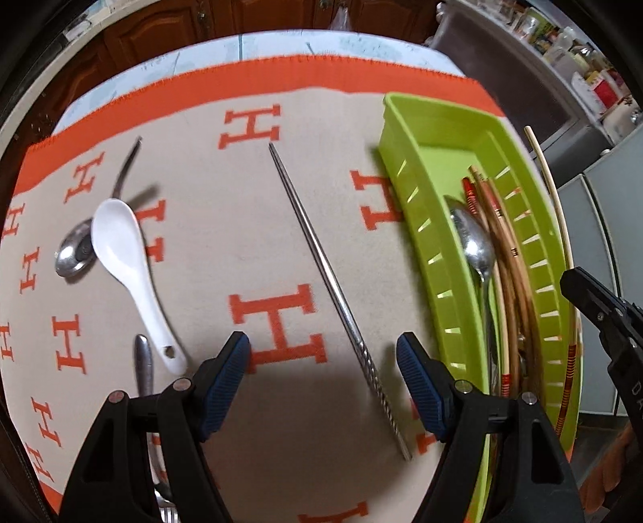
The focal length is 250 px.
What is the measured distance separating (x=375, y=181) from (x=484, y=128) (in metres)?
0.124

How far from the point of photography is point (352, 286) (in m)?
0.140

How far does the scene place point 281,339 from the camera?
0.424 feet

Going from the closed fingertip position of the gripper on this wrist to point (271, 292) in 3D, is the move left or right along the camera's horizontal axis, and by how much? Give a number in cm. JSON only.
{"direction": "left", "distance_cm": 2.7}

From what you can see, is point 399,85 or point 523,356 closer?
point 523,356

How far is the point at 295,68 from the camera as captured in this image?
18.6cm

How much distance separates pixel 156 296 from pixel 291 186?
109 mm

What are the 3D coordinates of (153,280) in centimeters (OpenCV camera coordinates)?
(-10.4, 0.5, 12.8)

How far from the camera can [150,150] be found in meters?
0.149

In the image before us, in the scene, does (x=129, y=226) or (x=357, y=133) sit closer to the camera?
(x=129, y=226)

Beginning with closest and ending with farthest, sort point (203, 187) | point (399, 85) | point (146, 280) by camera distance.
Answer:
point (146, 280)
point (203, 187)
point (399, 85)

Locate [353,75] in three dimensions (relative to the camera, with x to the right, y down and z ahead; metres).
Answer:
(0.034, -0.200, 0.191)

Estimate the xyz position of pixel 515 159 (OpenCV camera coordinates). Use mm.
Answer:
(160, -92, 138)

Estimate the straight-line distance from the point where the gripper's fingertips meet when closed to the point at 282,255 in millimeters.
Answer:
50

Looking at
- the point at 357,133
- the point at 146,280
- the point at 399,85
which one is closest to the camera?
the point at 146,280

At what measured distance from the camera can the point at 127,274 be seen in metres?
0.121

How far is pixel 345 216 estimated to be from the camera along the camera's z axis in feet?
0.490

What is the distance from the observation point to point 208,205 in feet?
0.468

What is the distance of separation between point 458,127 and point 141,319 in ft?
0.888

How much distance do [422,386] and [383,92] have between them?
0.797ft

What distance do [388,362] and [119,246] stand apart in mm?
183

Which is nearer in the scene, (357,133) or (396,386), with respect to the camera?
(396,386)

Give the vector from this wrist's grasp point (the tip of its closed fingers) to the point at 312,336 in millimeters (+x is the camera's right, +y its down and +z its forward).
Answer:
(-4, 0, 1)

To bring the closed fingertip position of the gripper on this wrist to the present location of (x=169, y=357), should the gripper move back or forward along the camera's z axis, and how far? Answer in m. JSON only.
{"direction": "back", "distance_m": 0.023}

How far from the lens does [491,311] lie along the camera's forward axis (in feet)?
0.441

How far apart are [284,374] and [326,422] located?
3.7cm

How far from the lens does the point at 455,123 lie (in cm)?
15.0
